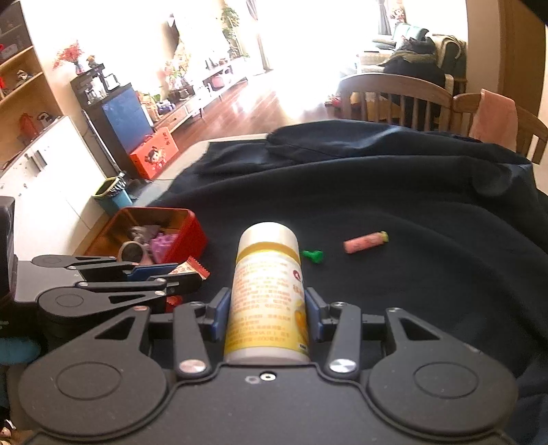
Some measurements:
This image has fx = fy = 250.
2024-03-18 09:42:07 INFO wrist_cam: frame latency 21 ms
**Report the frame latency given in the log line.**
21 ms

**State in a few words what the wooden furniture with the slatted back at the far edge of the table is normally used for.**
Sitting on

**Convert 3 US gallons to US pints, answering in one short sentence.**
3 US gallons is 24 US pints.

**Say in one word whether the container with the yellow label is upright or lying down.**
Upright

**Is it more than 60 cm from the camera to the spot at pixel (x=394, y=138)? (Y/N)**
N

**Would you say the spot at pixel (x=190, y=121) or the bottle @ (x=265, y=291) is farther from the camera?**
The spot at pixel (x=190, y=121)

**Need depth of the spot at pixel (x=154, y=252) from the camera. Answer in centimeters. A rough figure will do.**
35 cm

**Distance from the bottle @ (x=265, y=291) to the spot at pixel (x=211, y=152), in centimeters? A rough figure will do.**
54 cm

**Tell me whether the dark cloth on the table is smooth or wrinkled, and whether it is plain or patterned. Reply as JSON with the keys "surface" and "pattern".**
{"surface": "wrinkled", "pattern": "plain"}

